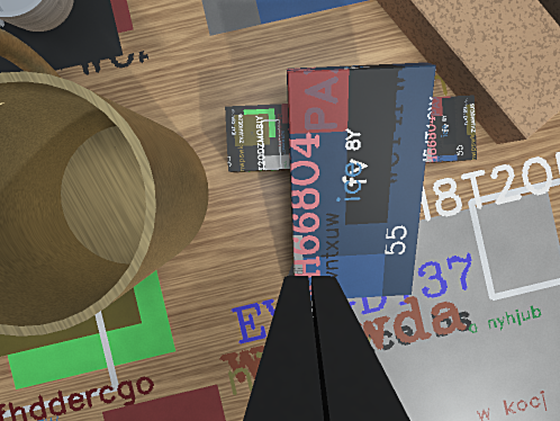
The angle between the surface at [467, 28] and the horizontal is 0°.
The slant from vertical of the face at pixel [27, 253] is 0°.
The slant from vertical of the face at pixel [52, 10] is 6°.
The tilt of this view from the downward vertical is 4°.
